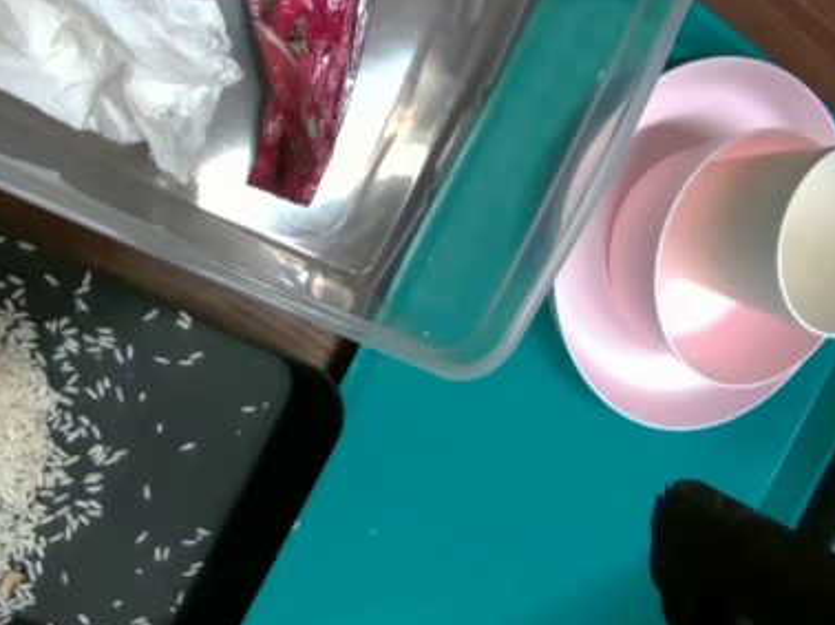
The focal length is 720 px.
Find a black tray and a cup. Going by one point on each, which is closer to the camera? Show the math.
Black tray: at (239, 493), depth ≈ 32.5 cm
Cup: at (794, 237), depth ≈ 28.8 cm
Depths: 28.8 < 32.5
Closer: cup
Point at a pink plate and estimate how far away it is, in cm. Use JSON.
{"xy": [721, 98], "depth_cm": 34.9}
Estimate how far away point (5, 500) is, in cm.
29.4
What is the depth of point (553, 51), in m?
0.30
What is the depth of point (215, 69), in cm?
26.5
